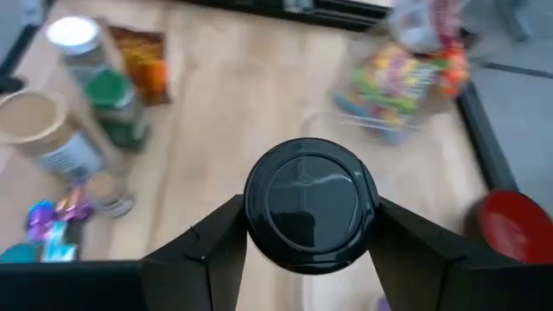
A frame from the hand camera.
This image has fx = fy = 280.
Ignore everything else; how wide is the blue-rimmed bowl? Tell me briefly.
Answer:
I don't see a blue-rimmed bowl.
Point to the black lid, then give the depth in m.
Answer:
(x=260, y=226), 0.089m
